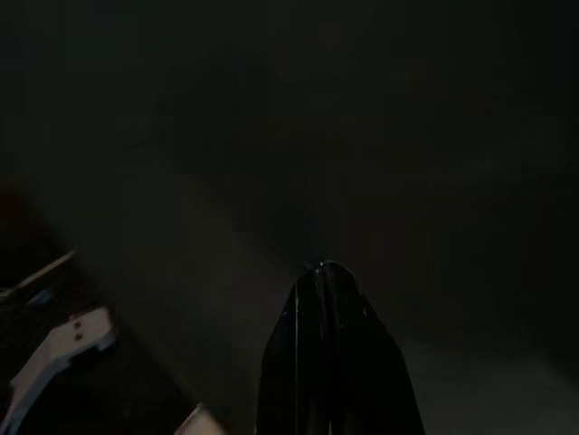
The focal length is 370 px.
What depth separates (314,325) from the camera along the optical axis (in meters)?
0.08

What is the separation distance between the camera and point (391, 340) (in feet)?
0.25

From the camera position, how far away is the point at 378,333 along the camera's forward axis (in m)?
0.07

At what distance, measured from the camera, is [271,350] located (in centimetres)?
7.4

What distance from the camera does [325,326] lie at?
76 millimetres

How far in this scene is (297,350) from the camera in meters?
0.07

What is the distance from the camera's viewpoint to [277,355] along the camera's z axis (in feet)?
0.24
